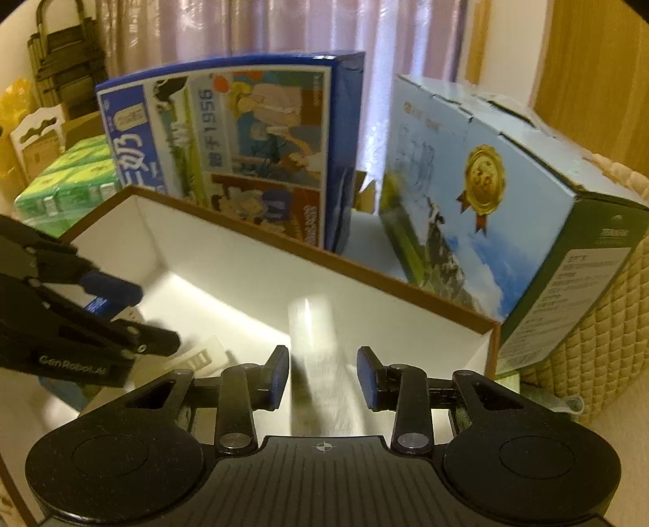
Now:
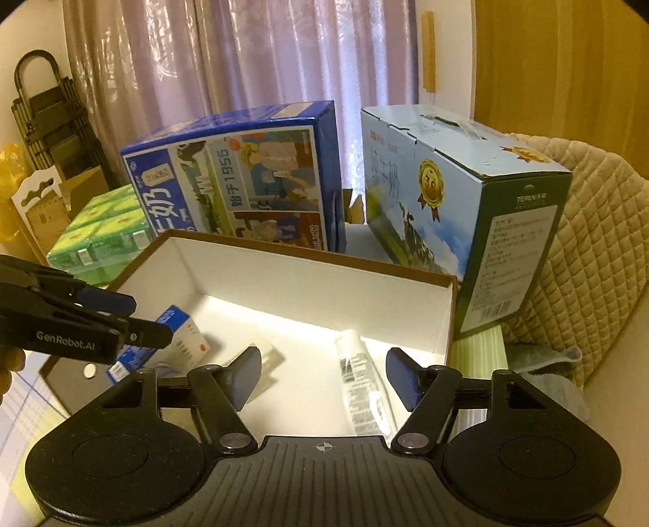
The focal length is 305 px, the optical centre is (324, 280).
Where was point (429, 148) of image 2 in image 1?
[491, 130]
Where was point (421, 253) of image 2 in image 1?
[445, 269]
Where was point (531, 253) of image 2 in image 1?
[585, 300]
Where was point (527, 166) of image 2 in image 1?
[616, 188]
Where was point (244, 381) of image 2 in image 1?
on the gripper
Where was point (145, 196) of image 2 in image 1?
[116, 142]
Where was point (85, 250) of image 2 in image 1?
[51, 198]
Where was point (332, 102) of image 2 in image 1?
[362, 54]
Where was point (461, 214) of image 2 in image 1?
[524, 233]
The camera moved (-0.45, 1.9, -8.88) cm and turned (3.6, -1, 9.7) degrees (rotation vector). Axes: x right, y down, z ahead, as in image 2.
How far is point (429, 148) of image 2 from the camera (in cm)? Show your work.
In image 1: (491, 130)
Lens distortion: too large to triangulate
Estimated depth ≈ 24.6 cm
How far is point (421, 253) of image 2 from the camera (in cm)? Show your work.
In image 1: (445, 269)
Lens distortion: too large to triangulate
Estimated depth ≈ 32.8 cm
